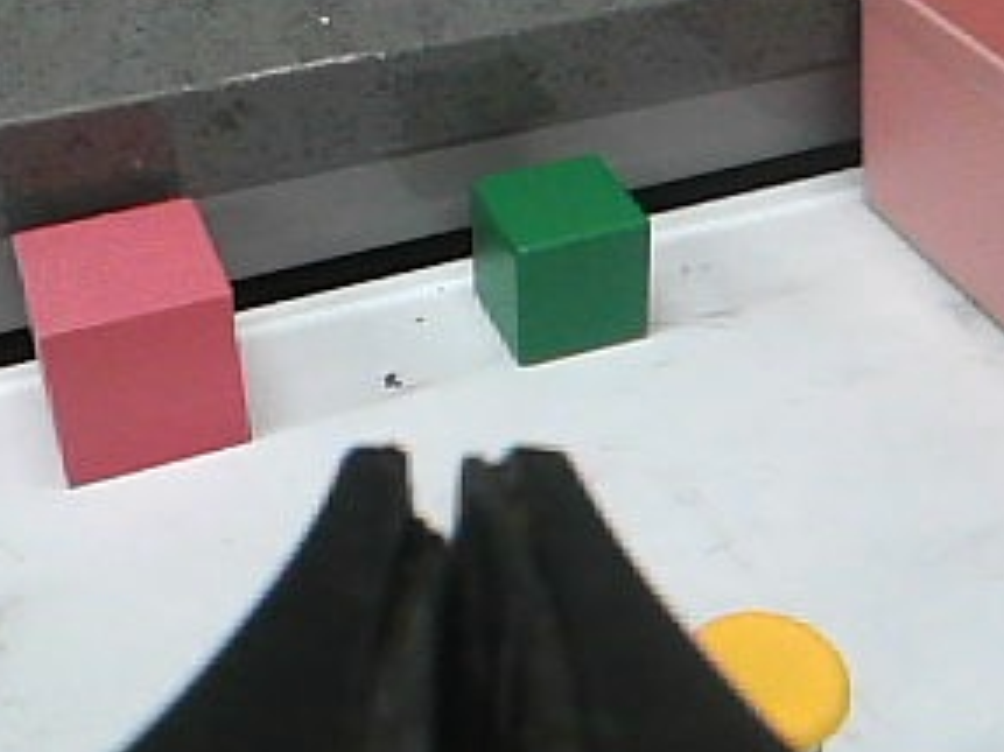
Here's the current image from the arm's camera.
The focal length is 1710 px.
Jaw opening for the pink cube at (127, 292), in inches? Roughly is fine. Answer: 2
